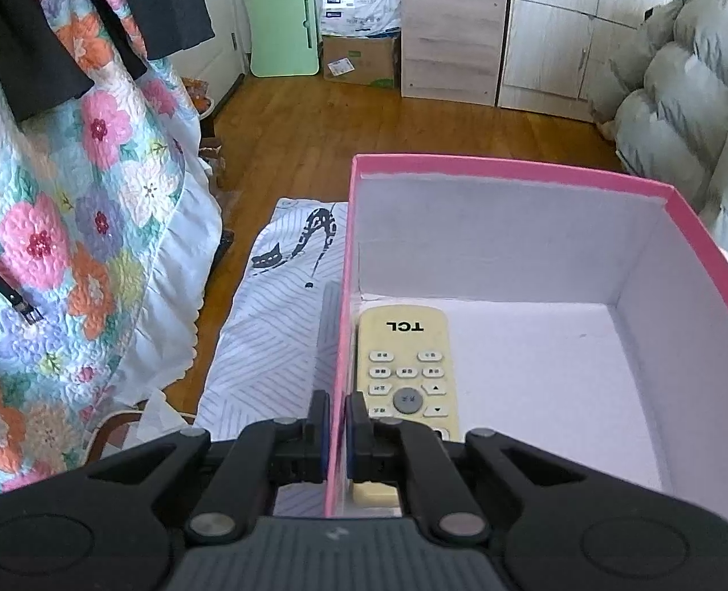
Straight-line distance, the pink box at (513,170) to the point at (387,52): 189.5 cm.
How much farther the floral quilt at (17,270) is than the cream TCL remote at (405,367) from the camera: 26.3 cm.
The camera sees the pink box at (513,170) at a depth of 21.2 cm.
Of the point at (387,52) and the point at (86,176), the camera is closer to the point at (86,176).
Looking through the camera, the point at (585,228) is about 23.3 cm away.
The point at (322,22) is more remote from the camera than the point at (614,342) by 143.5 cm.
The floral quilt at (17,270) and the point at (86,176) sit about 27.8 cm from each other.
